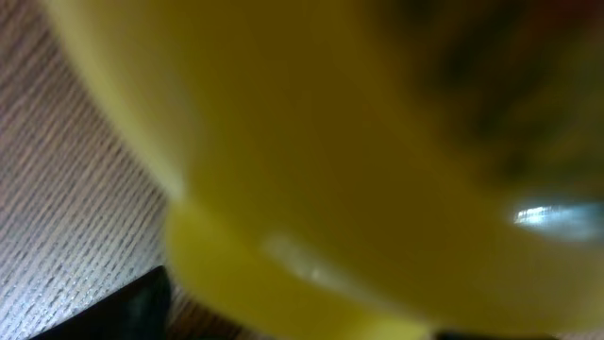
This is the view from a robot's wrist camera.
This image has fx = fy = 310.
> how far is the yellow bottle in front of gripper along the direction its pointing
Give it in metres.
0.017 meters
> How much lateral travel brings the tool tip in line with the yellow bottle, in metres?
Right 0.016 meters
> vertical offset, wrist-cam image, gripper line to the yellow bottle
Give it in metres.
Up 0.005 meters
